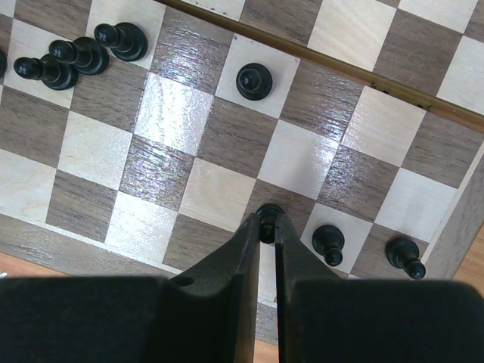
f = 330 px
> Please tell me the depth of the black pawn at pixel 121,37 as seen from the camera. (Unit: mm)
It's about 131 millimetres away.
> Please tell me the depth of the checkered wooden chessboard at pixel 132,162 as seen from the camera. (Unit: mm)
It's about 154 millimetres away.
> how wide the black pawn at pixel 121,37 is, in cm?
It's about 1.5 centimetres across.
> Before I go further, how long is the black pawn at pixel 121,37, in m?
0.021 metres.
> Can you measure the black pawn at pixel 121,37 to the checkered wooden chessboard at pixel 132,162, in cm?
I'd say 5.5 centimetres.
